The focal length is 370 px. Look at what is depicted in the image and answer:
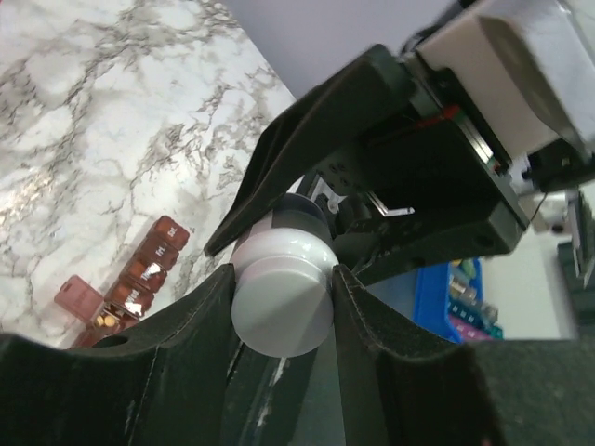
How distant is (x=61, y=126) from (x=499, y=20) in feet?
1.372

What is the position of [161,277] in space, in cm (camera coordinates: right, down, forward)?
(-14.7, 5.3, 38.4)

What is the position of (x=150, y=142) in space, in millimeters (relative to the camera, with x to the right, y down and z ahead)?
(-188, -106, 453)

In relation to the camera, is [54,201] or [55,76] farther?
[55,76]

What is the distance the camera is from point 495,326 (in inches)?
34.66

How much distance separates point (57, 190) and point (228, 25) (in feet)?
1.510

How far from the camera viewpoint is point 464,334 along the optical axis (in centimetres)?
80.4

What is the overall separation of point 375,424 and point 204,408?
5.1 cm

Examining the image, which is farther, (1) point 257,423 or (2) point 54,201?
(1) point 257,423

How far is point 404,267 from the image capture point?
173 mm

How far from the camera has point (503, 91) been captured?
12.6 centimetres

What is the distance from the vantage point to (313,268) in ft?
0.439

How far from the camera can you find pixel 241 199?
0.624ft

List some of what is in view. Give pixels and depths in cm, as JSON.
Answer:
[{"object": "white cap", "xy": [279, 275], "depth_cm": 13.0}]

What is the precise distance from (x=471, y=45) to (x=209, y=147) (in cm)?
45.3

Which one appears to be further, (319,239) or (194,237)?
(194,237)

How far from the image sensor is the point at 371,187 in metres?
0.192

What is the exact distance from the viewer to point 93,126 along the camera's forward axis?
0.404 m
